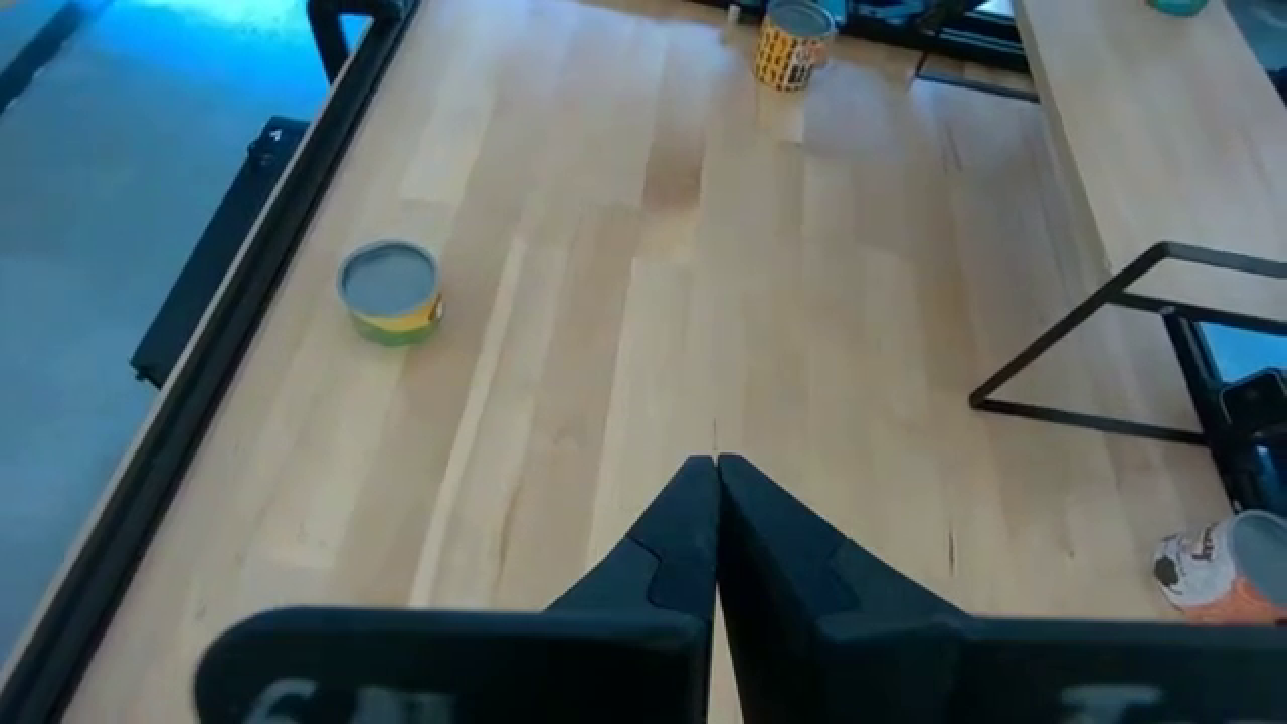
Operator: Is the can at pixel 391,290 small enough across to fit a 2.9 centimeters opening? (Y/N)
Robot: N
